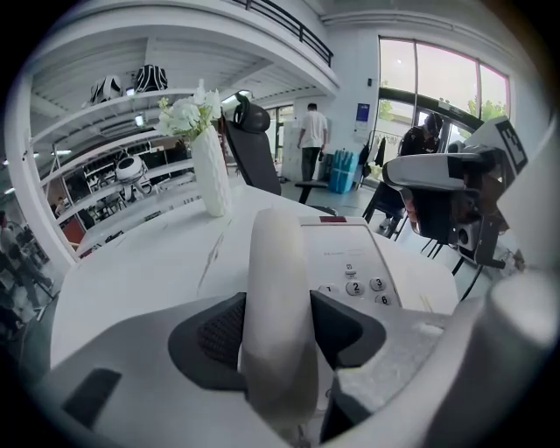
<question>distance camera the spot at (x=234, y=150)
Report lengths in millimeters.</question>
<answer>The spot at (x=234, y=150) lies at roughly 438 mm from the camera.</answer>
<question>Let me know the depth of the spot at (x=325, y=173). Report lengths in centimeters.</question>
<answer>From the lens, the spot at (x=325, y=173) is about 334.6 cm away.</answer>
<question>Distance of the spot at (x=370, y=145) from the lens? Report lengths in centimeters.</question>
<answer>In this image, the depth of the spot at (x=370, y=145) is roughly 239.6 cm.</answer>
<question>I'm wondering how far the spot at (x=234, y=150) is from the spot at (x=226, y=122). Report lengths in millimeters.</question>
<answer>From the spot at (x=226, y=122) to the spot at (x=234, y=150) it is 116 mm.</answer>
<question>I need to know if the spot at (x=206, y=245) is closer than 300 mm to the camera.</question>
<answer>yes</answer>
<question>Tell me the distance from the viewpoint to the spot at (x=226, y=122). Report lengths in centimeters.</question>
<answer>The depth of the spot at (x=226, y=122) is 39.1 cm.</answer>
